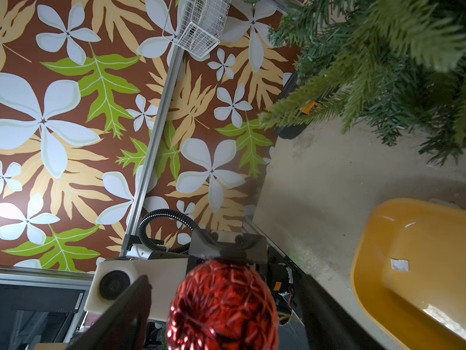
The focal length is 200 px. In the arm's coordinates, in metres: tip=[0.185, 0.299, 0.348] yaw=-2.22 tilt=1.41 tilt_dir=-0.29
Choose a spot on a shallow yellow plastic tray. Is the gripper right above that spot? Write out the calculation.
Shallow yellow plastic tray: at (448, 241)
Spot straight below the gripper: (224, 286)
Error right in the image: about -0.007 m, after correcting for the viewing angle (in raw pixels, the point is right of the landing spot)
Error up in the image: about 0.087 m
Image right, in the arm's axes = (cos(yaw), sin(yaw)) = (cos(-2.22), sin(-2.22)) = (-0.605, -0.797)
Image up, in the arm's axes = (-sin(yaw), cos(yaw)) = (0.797, -0.605)
Move = error right * image right + error up * image up = -0.007 * (-0.605, -0.797) + 0.087 * (0.797, -0.605) = (0.074, -0.047) m
Target = tip + move = (0.185, 0.299) + (0.074, -0.047) = (0.259, 0.252) m
Length of the move = sqrt(0.074^2 + (-0.047)^2) = 0.088 m
Lined up (within 0.02 m)? 0.088 >= 0.02, so no
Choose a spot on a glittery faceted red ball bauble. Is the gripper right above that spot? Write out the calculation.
Glittery faceted red ball bauble: at (223, 312)
Spot straight below the gripper: (224, 286)
Error right in the image: about 0.001 m
Error up in the image: about -0.010 m
Image right, in the arm's axes = (cos(yaw), sin(yaw)) = (cos(-2.22), sin(-2.22)) = (-0.605, -0.797)
Image up, in the arm's axes = (-sin(yaw), cos(yaw)) = (0.797, -0.605)
Move = error right * image right + error up * image up = 0.001 * (-0.605, -0.797) + (-0.010) * (0.797, -0.605) = (-0.009, 0.005) m
Target = tip + move = (0.185, 0.299) + (-0.009, 0.005) = (0.176, 0.304) m
Length of the move = sqrt((-0.009)^2 + 0.005^2) = 0.010 m
Lined up (within 0.02 m)? 0.010 < 0.02, so yes
